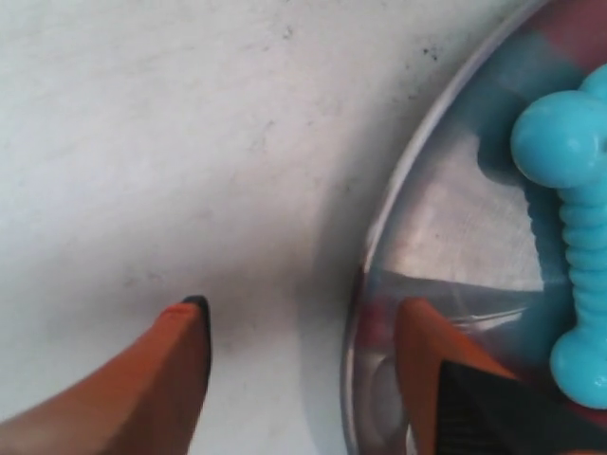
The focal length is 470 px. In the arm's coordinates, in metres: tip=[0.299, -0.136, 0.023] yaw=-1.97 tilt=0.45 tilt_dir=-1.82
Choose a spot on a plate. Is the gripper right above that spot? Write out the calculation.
Plate: at (465, 236)
Where the gripper would land: (270, 288)
Error right in the picture ~ 0.072 m
Error up in the picture ~ 0.007 m
Picture right, in the arm's axes = (cos(yaw), sin(yaw)) = (cos(-1.97), sin(-1.97)) = (-0.389, -0.921)
Picture up, in the arm's axes = (-sin(yaw), cos(yaw)) = (0.921, -0.389)
Move = error right * picture right + error up * picture up = 0.072 * (-0.389, -0.921) + 0.007 * (0.921, -0.389) = (-0.022, -0.069) m
Goal = tip + move = (0.299, -0.136) + (-0.022, -0.069) = (0.277, -0.205) m
Length of the move = sqrt((-0.022)**2 + (-0.069)**2) = 0.072 m
Lined up (within 0.02 m)? 0.072 >= 0.02, so no
